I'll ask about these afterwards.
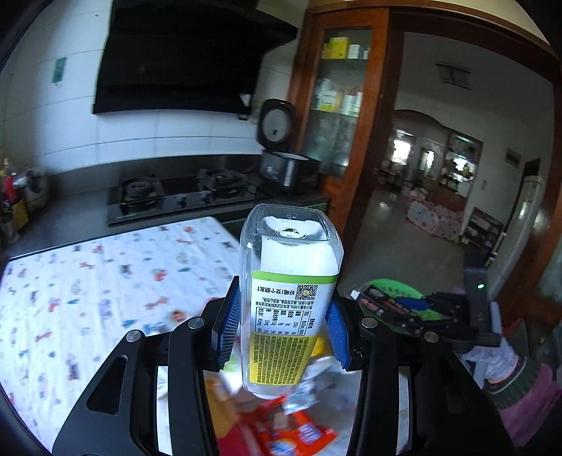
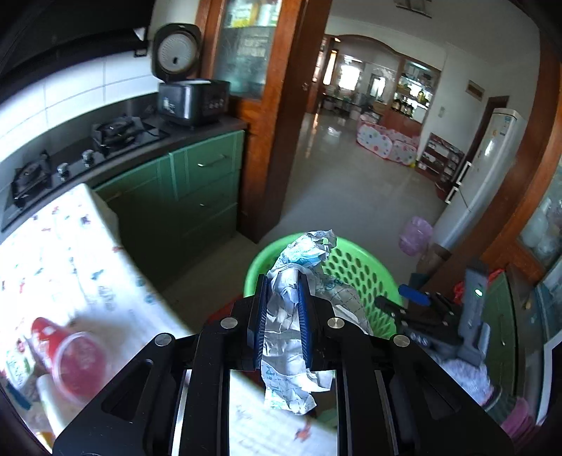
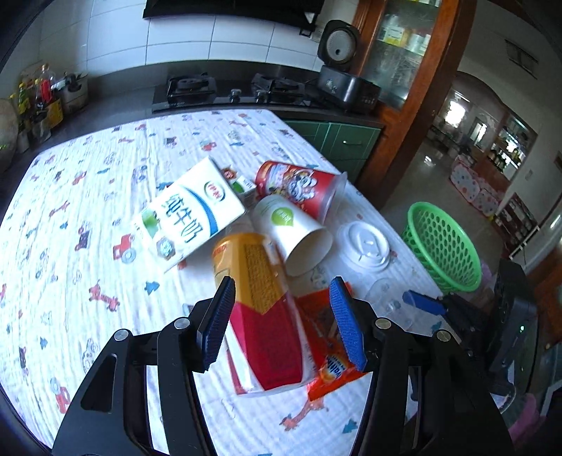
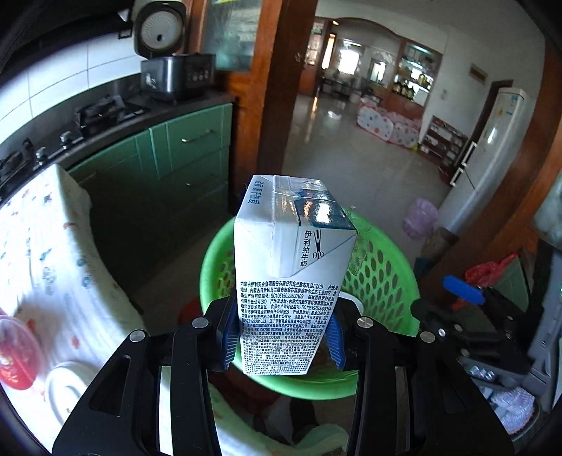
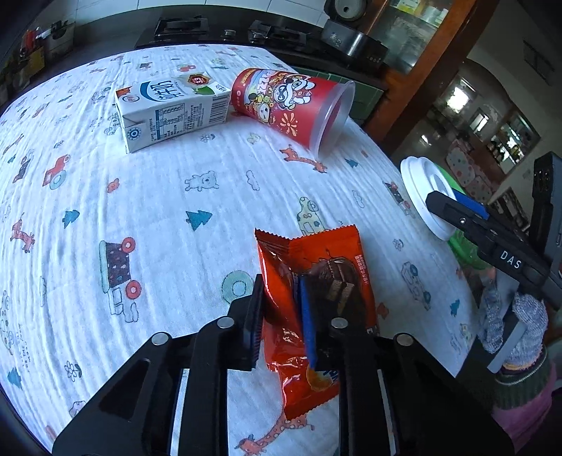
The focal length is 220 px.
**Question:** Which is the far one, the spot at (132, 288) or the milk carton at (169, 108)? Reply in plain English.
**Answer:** the milk carton at (169, 108)

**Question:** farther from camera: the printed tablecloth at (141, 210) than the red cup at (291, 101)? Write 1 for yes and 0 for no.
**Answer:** 0

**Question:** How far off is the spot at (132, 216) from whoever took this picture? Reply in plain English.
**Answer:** It's roughly 12.4 cm from the lens.

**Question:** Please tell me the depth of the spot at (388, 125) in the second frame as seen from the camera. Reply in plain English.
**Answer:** I'd say 377.1 cm.

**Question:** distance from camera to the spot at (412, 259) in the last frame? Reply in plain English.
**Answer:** That's 18.9 cm.

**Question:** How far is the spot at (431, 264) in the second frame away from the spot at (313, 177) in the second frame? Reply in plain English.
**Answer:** Close to 143.2 cm.

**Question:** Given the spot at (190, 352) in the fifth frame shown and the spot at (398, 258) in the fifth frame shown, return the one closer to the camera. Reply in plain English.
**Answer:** Should be the spot at (190, 352) in the fifth frame shown.

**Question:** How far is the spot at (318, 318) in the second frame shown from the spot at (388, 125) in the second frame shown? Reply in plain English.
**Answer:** Somewhere around 479.2 cm.

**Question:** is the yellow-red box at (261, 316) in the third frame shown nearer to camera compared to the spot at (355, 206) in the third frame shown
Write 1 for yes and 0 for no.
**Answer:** 1

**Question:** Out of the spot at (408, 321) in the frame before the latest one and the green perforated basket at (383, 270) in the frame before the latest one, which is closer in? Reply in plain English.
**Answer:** the spot at (408, 321) in the frame before the latest one

